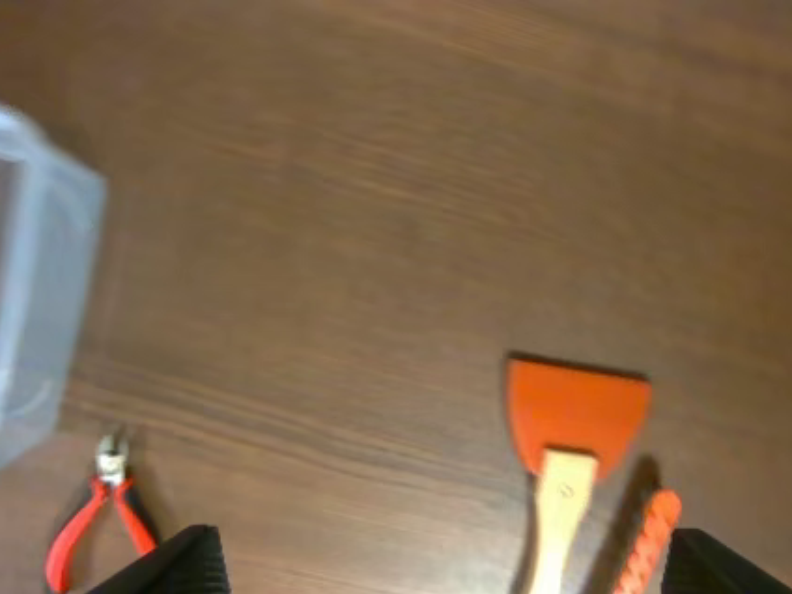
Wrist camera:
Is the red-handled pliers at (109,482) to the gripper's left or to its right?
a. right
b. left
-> b.
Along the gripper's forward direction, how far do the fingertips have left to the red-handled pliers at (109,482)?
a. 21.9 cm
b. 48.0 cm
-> a.
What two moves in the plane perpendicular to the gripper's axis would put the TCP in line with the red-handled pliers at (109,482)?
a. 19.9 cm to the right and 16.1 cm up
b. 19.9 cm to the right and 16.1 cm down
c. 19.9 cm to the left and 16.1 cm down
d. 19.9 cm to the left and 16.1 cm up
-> c.
